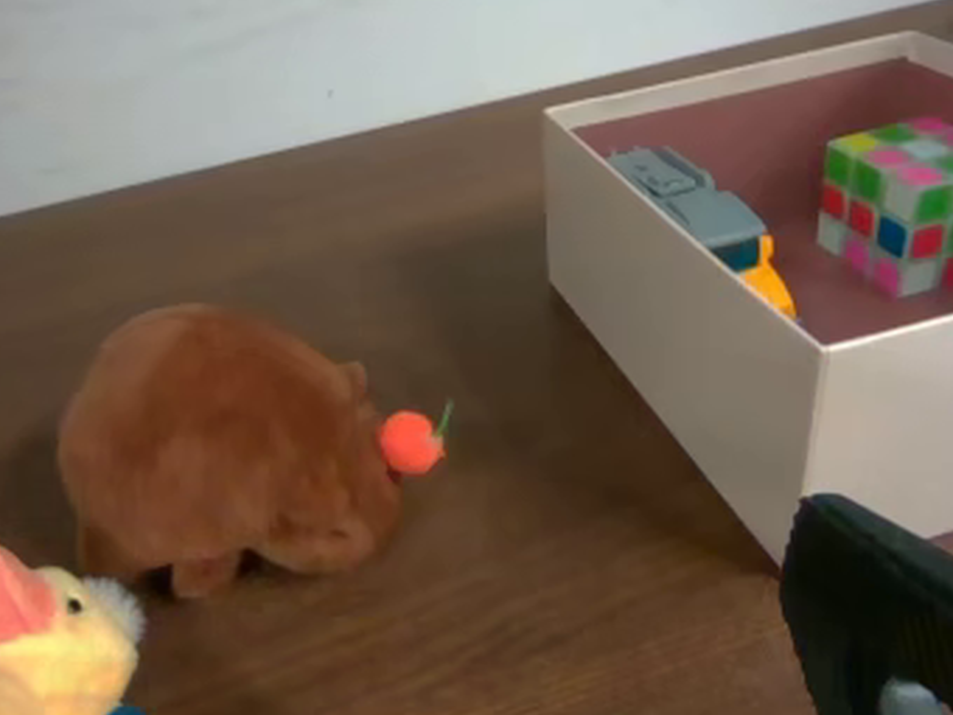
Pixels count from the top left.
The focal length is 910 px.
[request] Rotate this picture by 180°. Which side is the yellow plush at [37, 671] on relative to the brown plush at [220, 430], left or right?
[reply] right
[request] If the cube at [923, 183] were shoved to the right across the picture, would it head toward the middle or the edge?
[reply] the edge
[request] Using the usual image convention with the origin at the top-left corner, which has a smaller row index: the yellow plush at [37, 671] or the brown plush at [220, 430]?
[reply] the brown plush
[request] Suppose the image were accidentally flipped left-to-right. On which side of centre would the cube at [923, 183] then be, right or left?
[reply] left
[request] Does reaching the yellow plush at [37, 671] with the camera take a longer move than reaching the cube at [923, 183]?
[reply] no
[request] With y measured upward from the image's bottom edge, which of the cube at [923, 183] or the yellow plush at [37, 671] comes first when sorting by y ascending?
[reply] the yellow plush
